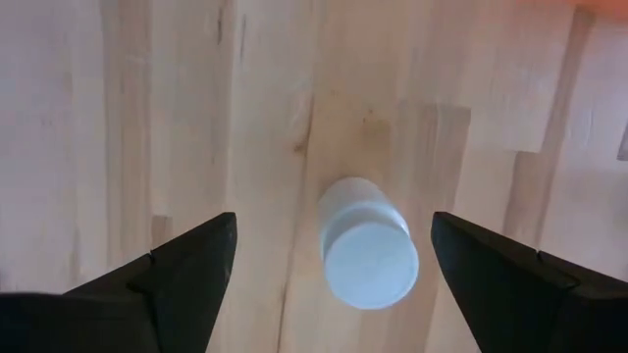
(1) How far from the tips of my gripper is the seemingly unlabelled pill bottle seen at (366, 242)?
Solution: 1.4cm
